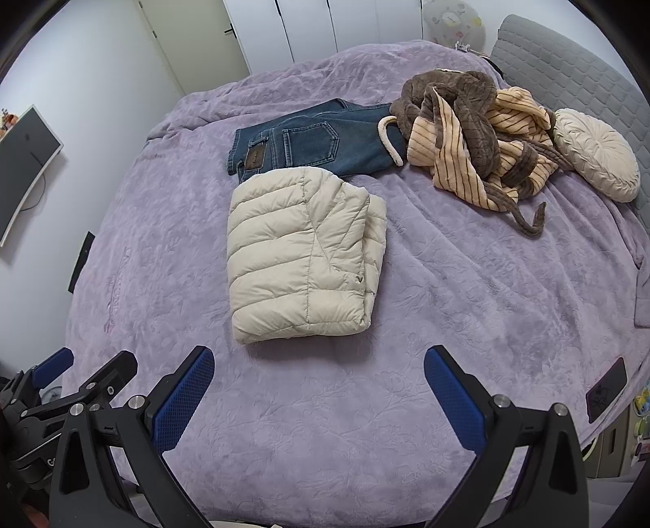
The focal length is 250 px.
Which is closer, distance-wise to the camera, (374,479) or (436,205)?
(374,479)

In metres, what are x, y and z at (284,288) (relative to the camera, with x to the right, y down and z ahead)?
(-0.045, 0.015, 0.328)

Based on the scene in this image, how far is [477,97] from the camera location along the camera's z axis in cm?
39.2

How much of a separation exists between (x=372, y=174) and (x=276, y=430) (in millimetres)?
551

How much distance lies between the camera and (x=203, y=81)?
191.3 centimetres

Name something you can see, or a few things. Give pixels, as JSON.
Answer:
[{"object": "dark phone", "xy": [605, 390]}, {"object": "round cream cushion", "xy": [597, 154]}, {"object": "grey headboard", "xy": [569, 77]}]

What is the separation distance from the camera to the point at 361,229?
0.352 m

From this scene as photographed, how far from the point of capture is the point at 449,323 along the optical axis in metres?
0.362

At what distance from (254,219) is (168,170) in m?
0.622

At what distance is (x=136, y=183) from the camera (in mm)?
733

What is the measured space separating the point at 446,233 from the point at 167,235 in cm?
64.3

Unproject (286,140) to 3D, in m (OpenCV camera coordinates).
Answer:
(-0.078, -0.336, 0.547)

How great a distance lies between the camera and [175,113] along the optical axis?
2.695 feet

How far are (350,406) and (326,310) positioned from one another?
0.156 metres

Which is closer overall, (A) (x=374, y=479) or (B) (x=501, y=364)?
(A) (x=374, y=479)

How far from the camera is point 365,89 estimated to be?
623mm

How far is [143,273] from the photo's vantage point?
1.674 feet
